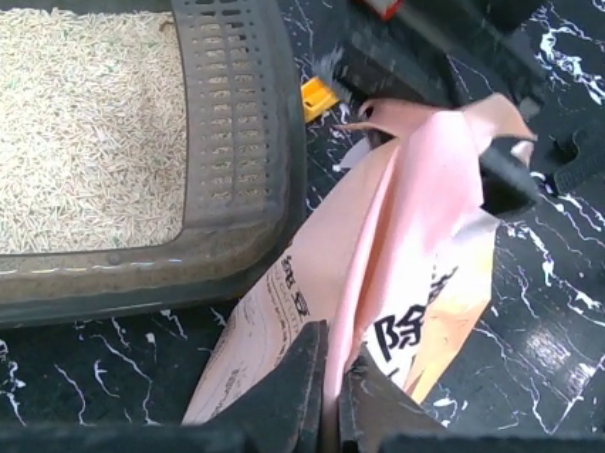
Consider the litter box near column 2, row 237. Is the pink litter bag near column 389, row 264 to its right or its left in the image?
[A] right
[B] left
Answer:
[A] right
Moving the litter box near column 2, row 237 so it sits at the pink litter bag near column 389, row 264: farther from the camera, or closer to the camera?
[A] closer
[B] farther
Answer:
[A] closer
